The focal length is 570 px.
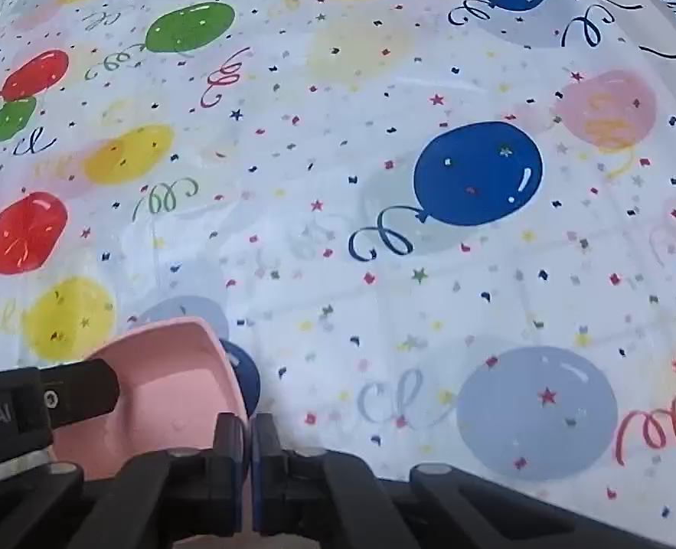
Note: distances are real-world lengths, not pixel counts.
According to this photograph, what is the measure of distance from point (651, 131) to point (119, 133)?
0.24m

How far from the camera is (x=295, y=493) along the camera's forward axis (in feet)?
0.32

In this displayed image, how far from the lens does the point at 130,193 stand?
0.24 metres

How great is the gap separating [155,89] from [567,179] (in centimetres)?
19.8

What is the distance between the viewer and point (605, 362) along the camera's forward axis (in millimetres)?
174

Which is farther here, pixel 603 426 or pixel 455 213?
pixel 455 213

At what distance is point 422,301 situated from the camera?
195 mm

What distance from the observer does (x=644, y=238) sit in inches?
7.45

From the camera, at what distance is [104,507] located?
72mm

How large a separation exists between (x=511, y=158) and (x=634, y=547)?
6.84 inches

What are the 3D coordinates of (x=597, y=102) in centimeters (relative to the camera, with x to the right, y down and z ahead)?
(11.2, -7.2, 21.8)

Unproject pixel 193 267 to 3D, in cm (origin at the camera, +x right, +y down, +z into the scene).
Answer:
(-5.6, -0.3, 21.7)

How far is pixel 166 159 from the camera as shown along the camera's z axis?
24.4 centimetres

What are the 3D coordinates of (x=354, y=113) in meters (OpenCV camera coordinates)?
(0.008, -0.068, 0.238)

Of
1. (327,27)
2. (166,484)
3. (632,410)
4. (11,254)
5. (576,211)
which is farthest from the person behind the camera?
(327,27)

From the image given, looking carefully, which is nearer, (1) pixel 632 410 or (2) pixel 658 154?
(1) pixel 632 410

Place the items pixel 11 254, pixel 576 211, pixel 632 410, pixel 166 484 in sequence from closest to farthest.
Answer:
pixel 166 484
pixel 632 410
pixel 576 211
pixel 11 254

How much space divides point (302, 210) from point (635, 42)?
0.578 ft

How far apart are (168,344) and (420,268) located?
0.296 ft

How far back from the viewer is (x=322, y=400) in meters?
0.18

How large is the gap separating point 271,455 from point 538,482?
9.7 cm

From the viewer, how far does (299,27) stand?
0.27 m

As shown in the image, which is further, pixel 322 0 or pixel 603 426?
pixel 322 0
